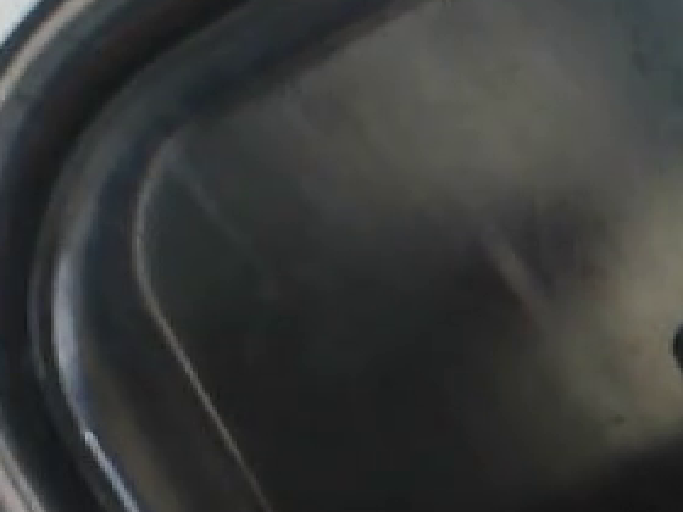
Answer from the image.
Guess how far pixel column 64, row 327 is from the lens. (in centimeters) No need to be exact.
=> ~18cm
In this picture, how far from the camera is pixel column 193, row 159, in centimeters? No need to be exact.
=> ~18cm
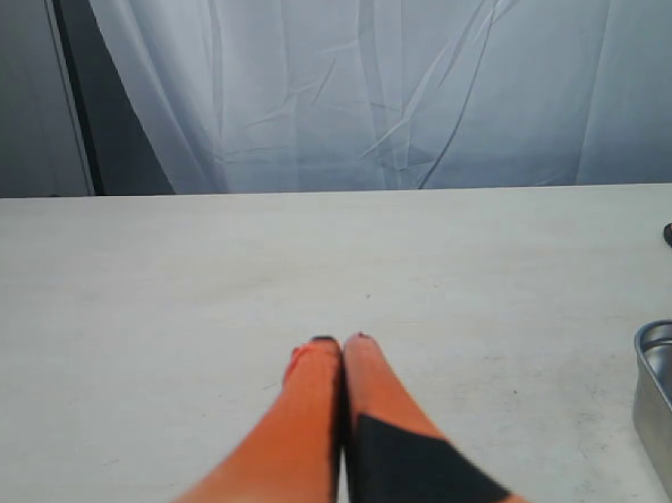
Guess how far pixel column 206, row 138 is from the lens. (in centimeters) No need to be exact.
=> ~77cm
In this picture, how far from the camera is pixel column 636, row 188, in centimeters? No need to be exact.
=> ~71cm
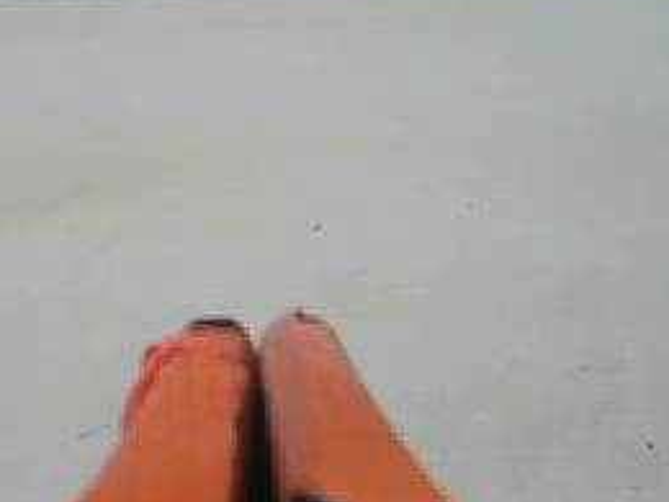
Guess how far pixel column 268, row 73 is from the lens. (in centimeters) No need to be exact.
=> ~61cm
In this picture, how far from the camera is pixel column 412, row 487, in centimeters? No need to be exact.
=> ~9cm
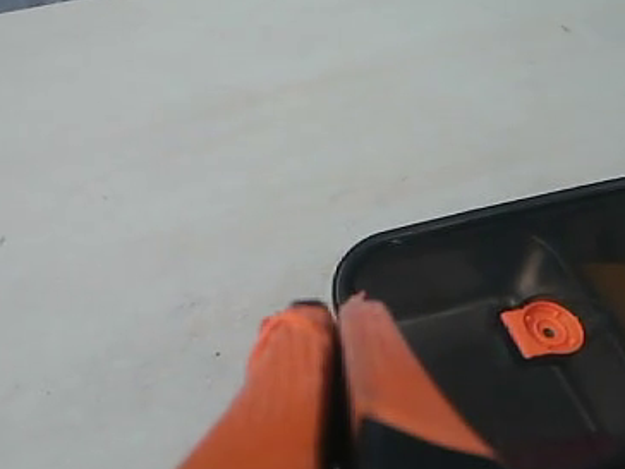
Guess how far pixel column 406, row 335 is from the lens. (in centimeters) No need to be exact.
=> ~47cm
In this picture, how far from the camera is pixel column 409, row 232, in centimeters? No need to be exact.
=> ~44cm
